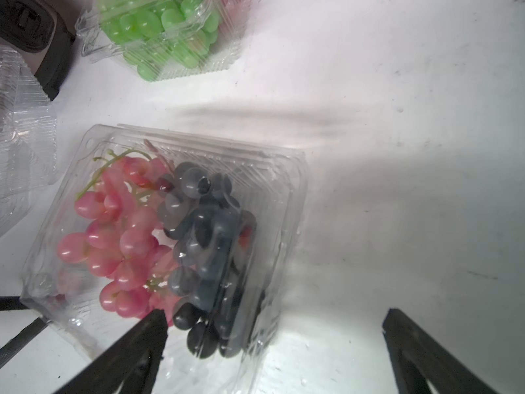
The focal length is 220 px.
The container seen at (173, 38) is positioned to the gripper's left.
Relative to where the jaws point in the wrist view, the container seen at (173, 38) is 0.114 m up.
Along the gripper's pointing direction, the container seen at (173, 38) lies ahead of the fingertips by 0.156 m.
